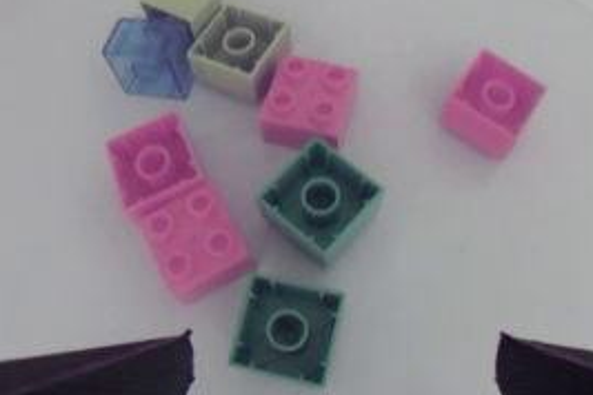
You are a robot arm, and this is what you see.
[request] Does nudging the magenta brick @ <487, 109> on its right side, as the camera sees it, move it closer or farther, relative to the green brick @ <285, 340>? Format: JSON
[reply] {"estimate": "closer"}
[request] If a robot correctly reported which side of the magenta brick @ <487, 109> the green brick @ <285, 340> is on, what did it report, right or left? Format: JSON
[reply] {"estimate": "left"}
